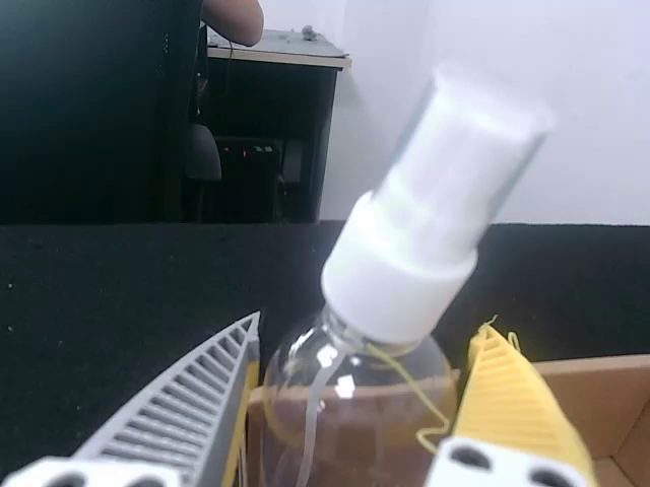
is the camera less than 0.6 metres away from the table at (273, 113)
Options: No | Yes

No

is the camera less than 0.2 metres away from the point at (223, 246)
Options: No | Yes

No

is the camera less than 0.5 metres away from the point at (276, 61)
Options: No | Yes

No

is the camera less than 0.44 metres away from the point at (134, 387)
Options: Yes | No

Yes

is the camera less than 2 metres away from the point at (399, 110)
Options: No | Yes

Yes

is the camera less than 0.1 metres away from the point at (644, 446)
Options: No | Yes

No

